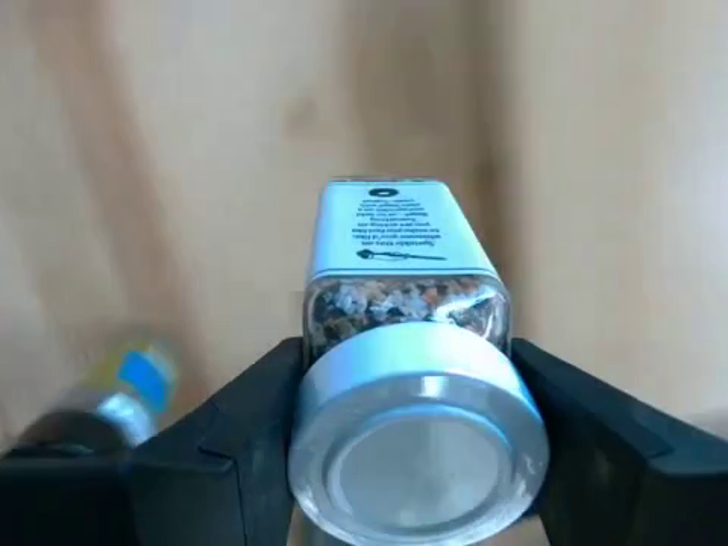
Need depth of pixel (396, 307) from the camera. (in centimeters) 9.4 cm
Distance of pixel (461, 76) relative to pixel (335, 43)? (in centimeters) 6.7 cm
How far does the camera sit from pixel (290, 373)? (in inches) 3.4 in
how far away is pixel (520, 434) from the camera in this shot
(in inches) 3.1 in
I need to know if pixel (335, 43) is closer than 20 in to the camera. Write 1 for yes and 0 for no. 1
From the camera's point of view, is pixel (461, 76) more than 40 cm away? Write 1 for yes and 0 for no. 0
